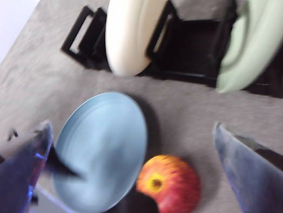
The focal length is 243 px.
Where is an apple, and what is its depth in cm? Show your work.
Position in the image: (170, 181)
Edge pixels: (136, 183), (200, 183)
Span in the image = 200 − 136 = 64 px
Physical span ≈ 7.7 cm
Depth = focal length × physical span ÷ span in the image = 243 × 7.7 ÷ 64 = 29.2 cm
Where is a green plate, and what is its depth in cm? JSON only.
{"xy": [259, 23], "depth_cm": 19.7}
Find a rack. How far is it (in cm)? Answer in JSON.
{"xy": [194, 56], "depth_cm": 40.3}
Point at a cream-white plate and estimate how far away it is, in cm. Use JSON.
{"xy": [135, 13], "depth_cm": 29.7}
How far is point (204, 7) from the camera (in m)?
0.45
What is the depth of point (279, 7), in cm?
18.8
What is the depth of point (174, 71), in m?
0.41
